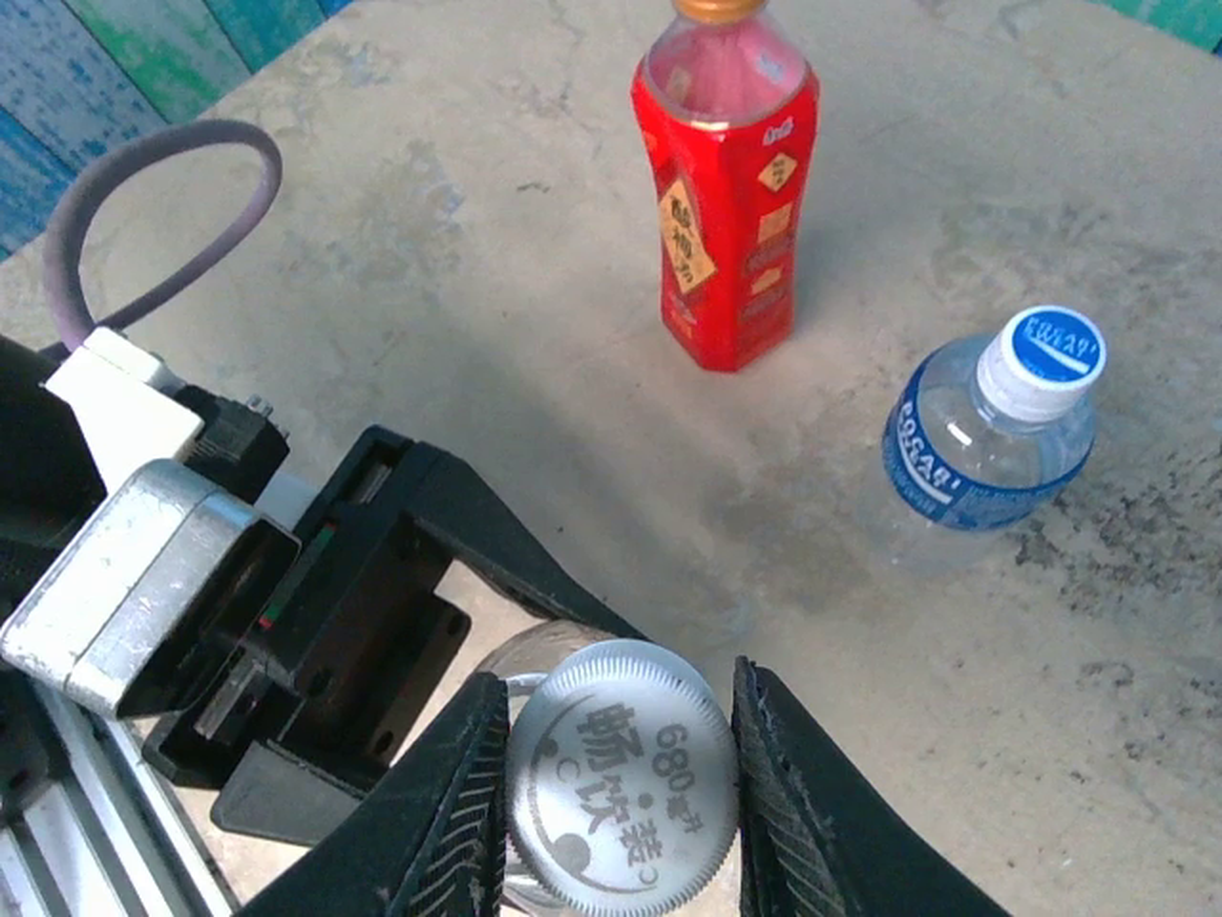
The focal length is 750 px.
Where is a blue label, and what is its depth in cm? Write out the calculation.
Position in the image: (1058, 348)
Edge pixels: (1027, 316), (1087, 376)
Apparent span = sqrt((1087 - 1027)**2 + (376 - 316)**2) = 85 px
Real span ~ 2.4 cm
Depth = focal length * real span / apparent span = 750 * 2.4 / 85 = 21.2 cm
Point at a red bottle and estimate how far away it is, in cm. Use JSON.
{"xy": [722, 90], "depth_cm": 25.2}
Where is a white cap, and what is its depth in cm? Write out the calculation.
Position in the image: (621, 772)
Edge pixels: (508, 778), (736, 778)
Apparent span = 736 - 508 = 228 px
Real span ~ 2.7 cm
Depth = focal length * real span / apparent span = 750 * 2.7 / 228 = 8.9 cm
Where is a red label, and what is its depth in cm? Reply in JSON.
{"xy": [732, 182], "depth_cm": 27.3}
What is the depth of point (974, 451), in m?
0.250
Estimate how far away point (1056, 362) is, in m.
0.219
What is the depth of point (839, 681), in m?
0.342
